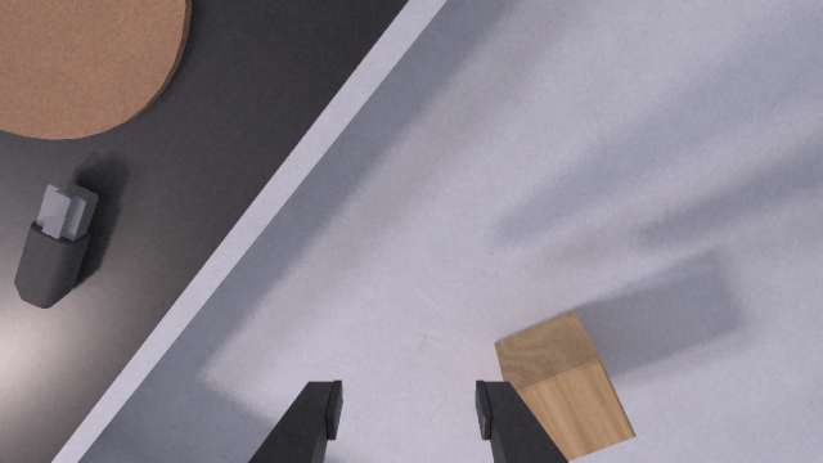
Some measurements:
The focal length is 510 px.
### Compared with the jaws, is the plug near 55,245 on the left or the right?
left

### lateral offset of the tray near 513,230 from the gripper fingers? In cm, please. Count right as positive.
3.3

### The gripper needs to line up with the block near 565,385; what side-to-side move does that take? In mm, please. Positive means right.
45

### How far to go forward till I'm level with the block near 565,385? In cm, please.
0.7

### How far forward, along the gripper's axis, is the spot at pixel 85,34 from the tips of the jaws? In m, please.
0.032

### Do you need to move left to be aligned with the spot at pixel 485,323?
no

